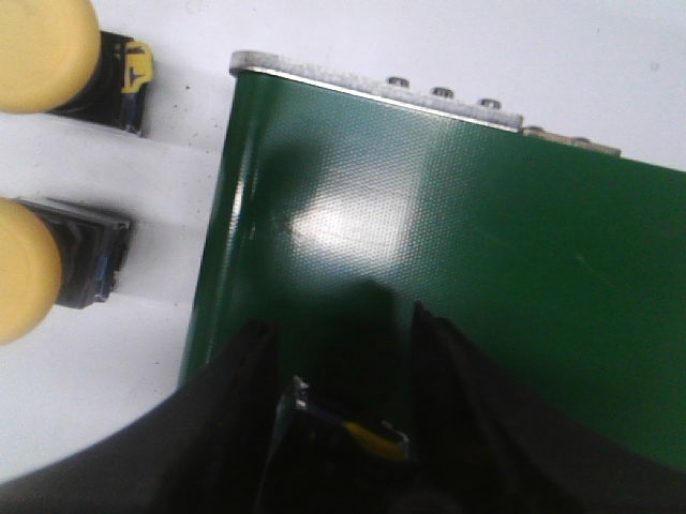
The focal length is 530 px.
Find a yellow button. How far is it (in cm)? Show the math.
Pixel: (29, 254)
Edge pixels: (31, 212), (31, 329)
Size in the image = 329 - 212 = 117 px
Actual size ≈ 2.9 cm
Distance from the camera = focal length * actual size / size in the image = 530 * 2.9 / 117 = 13.1 cm
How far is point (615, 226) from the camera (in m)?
0.154
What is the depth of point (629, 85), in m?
0.227
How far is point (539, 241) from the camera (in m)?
0.151
